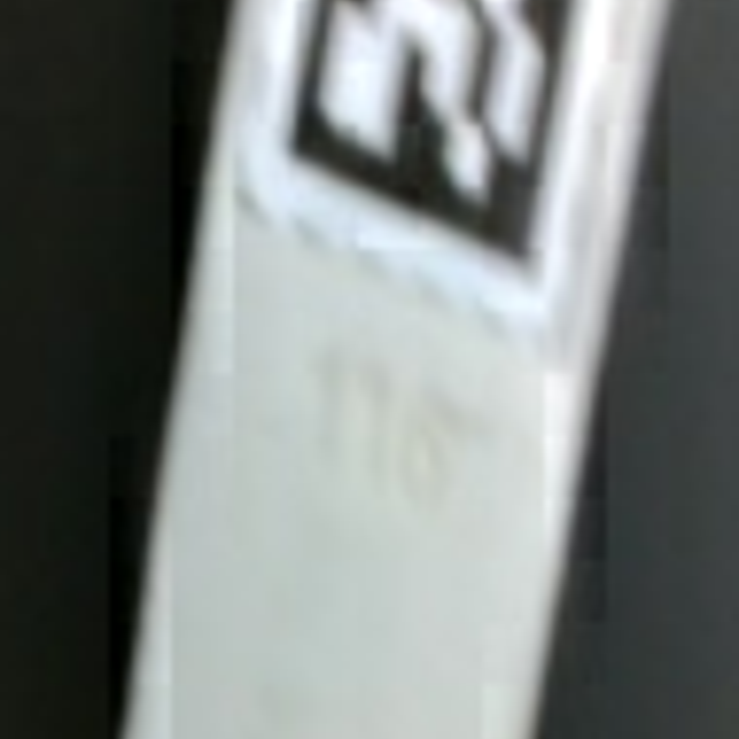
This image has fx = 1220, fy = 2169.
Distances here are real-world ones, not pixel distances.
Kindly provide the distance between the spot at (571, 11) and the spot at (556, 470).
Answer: around 2.0 cm
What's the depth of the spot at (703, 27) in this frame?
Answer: around 12.7 cm
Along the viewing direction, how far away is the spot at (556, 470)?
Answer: around 9.5 cm
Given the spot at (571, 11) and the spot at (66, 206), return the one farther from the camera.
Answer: the spot at (66, 206)
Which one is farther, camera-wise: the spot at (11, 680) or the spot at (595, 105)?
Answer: the spot at (11, 680)
